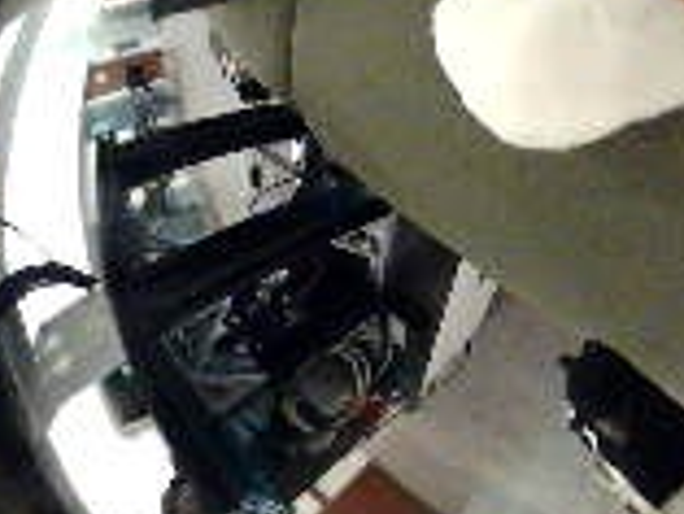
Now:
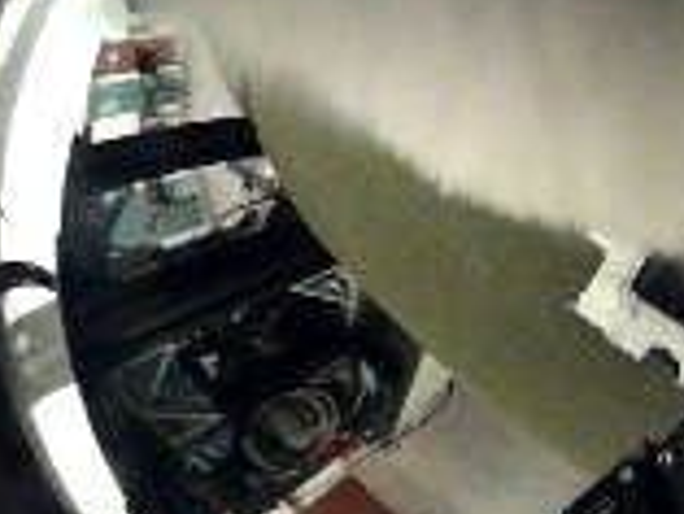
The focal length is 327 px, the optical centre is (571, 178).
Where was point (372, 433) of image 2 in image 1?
[400, 394]
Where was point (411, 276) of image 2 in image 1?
[460, 186]
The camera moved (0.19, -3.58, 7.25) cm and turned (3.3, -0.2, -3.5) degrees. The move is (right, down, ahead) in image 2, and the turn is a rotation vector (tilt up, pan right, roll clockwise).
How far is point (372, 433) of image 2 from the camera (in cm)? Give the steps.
Match in image 1: (400, 394)
Lens distortion: too large to triangulate
Depth by eye ≈ 50.8 cm
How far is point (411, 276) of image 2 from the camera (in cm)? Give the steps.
Match in image 1: (460, 186)
Lens distortion: too large to triangulate
Depth by eye ≈ 15.0 cm
